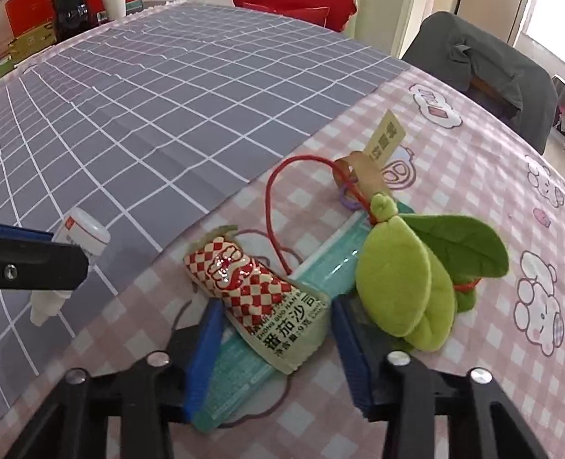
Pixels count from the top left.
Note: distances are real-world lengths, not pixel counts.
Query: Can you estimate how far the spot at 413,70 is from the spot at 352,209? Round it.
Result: About 30 centimetres
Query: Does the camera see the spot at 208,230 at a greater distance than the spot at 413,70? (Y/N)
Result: N
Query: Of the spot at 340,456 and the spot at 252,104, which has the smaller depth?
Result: The spot at 340,456
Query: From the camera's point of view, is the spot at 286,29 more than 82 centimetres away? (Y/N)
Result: N
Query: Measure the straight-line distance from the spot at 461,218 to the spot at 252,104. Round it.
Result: About 19 centimetres
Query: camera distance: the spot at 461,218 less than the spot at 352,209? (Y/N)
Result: Y
